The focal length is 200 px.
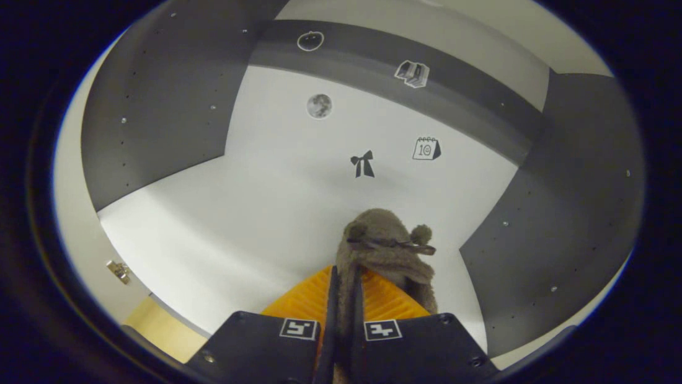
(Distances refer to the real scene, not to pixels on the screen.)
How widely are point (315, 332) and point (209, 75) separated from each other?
34.4 centimetres

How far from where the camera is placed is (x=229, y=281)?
14.3 cm

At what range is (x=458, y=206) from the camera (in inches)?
10.99

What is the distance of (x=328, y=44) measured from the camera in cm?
22.3

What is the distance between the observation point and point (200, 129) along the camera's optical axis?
0.248 metres

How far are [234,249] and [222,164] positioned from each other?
0.740 feet

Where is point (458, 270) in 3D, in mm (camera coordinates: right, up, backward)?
(194, -150, -266)

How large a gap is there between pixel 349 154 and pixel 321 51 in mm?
196

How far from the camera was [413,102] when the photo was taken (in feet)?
0.775

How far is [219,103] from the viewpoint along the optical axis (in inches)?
10.08

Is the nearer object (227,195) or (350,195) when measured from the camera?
(227,195)

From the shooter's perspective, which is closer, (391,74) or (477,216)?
(391,74)

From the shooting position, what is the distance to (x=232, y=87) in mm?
259

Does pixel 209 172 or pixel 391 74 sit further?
pixel 209 172

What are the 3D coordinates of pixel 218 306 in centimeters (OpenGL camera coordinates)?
(-10.3, -10.8, -11.4)

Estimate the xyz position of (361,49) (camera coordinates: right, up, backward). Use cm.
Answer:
(2.8, 23.3, -21.8)

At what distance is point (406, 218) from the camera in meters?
0.312

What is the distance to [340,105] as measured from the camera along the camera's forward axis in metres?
0.264

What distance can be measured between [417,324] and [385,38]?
1.139 feet

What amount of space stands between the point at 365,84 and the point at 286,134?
0.505 feet

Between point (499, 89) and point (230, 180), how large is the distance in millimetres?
461
